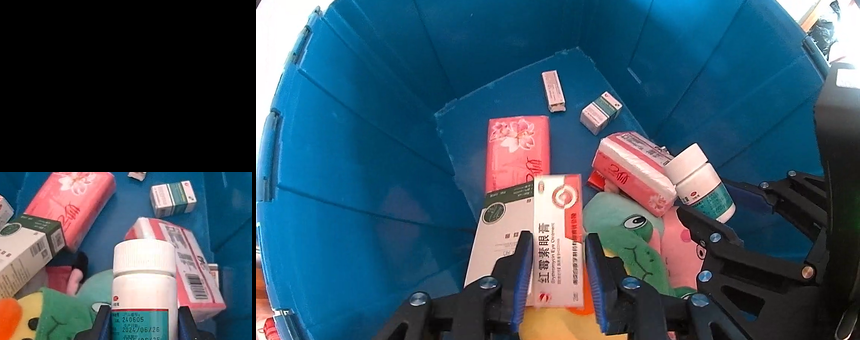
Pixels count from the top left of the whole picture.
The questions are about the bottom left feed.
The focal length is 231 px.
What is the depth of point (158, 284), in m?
0.101
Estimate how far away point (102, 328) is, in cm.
9.6
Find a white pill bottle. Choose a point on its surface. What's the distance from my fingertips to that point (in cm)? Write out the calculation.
Where the fingertips would meet: at (146, 315), depth ~ 12.9 cm
White pill bottle: at (144, 296), depth ~ 9.9 cm
Forward = object depth - fingertip depth = 9.9 - 12.9 = -3.0 cm
Right of the fingertips ~ -0.1 cm
Down from the fingertips ~ -1.7 cm
Distance = sqrt(forward**2 + right**2 + down**2) = sqrt((-3.0)**2 + (-0.1)**2 + (-1.7)**2) = 3.4 cm
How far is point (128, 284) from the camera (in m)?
0.102
